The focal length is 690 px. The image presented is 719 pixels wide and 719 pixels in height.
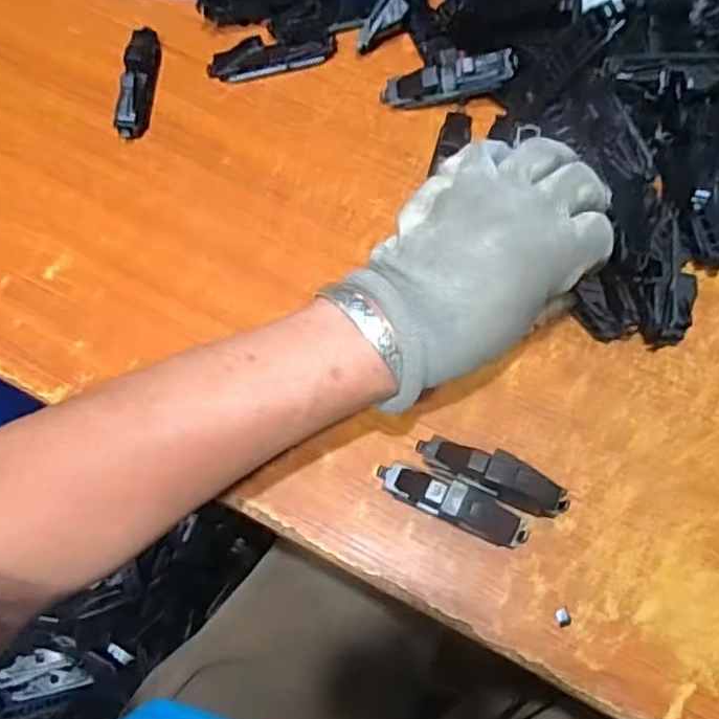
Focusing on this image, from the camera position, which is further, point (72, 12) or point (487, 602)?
point (72, 12)

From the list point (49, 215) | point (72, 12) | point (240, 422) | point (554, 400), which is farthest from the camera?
point (72, 12)

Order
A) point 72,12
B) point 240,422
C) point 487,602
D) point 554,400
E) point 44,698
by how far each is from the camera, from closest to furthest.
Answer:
point 240,422 < point 487,602 < point 554,400 < point 72,12 < point 44,698

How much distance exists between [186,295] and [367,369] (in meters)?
0.149

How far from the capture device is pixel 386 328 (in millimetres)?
320

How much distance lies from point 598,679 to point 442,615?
83mm

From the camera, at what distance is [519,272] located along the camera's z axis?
317 mm

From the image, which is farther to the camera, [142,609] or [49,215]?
[142,609]

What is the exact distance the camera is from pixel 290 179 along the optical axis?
44.2 cm

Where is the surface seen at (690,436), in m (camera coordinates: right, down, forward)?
(0.180, 0.043, 0.371)

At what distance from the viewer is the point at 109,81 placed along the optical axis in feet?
1.560

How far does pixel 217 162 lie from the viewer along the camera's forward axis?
1.472 feet

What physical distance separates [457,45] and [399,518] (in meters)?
0.304

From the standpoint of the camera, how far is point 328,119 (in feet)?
1.502

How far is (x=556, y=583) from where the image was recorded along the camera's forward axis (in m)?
0.343

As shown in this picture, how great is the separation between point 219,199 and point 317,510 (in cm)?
20.3

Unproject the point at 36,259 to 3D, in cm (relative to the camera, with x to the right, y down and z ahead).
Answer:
(-19.4, -5.8, 42.4)

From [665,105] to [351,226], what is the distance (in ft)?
0.621

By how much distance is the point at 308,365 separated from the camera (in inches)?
12.20

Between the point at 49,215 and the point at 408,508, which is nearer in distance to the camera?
the point at 408,508

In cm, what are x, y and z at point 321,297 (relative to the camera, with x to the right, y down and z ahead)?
(-1.8, -2.8, 33.2)

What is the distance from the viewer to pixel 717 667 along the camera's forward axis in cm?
32.5

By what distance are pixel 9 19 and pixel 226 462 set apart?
0.378 meters
